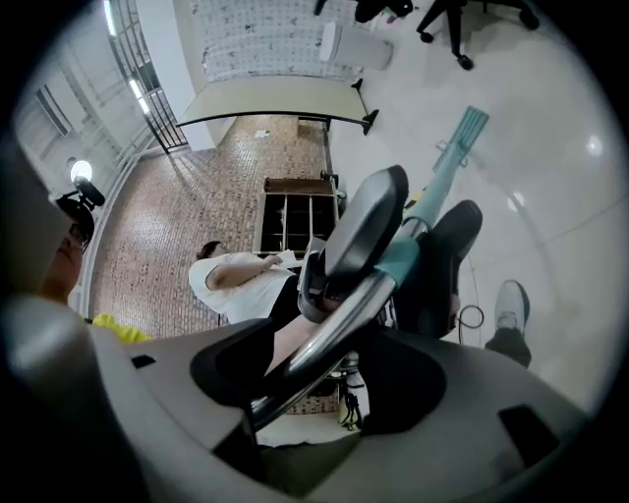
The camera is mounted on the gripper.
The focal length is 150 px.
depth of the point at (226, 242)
182.3 centimeters.
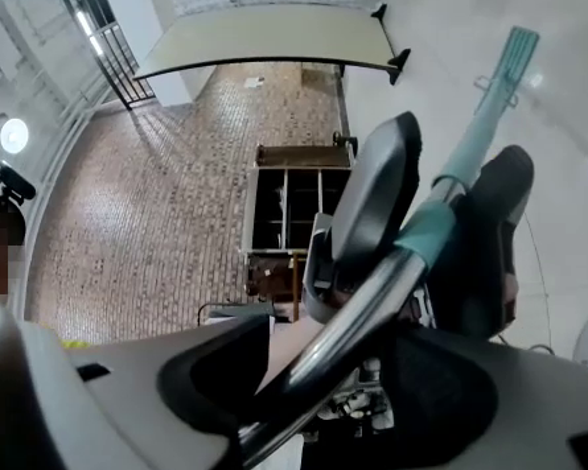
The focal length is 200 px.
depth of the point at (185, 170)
224.9 centimeters.
